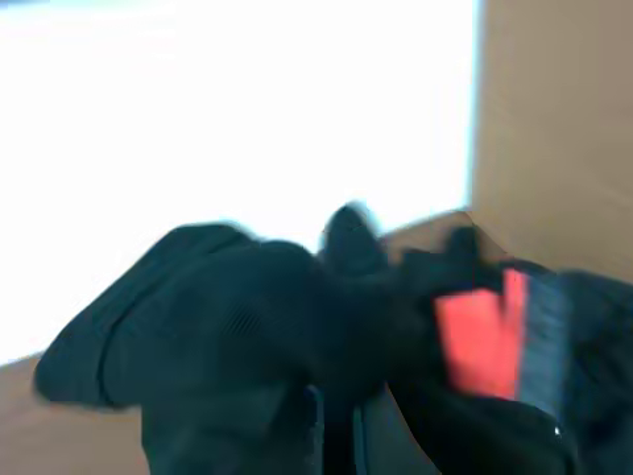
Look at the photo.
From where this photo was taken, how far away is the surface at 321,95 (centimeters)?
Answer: Approx. 52.3 cm.
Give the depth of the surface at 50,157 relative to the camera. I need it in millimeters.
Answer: Approx. 461 mm.
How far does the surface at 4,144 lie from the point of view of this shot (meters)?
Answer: Approx. 0.442 m.
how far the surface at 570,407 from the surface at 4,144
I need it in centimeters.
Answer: Approx. 55.8 cm.
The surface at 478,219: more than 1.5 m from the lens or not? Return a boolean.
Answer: False
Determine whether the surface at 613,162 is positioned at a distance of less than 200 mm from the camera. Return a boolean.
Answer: False
